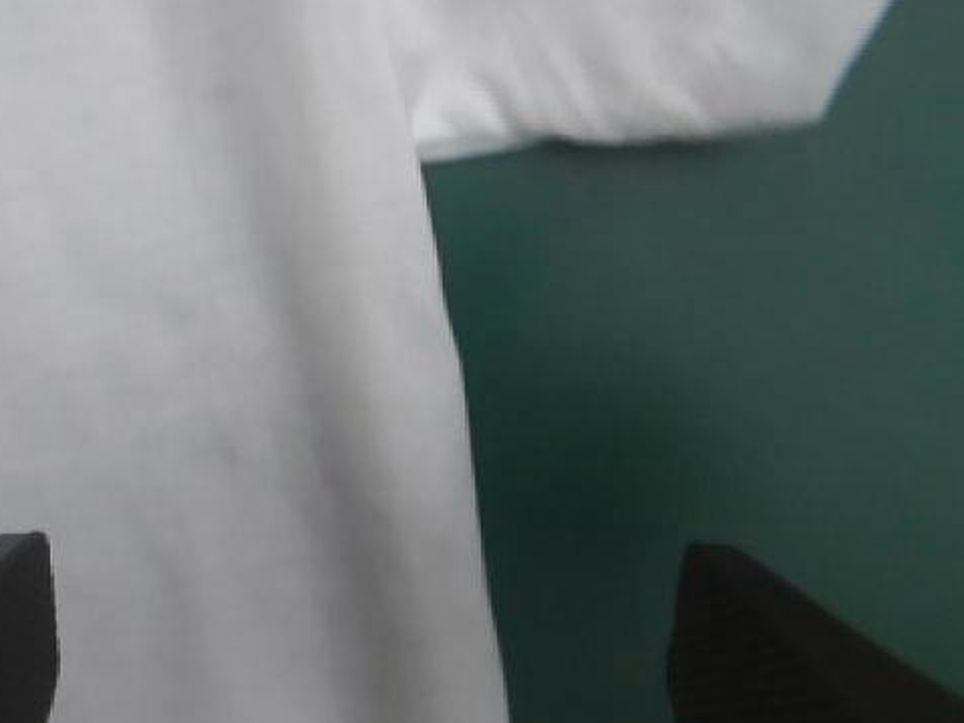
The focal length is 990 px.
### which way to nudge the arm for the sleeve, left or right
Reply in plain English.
Right, as far as I can tell.

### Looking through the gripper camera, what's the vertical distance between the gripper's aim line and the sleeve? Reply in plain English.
Around 0.06 m up, I think.

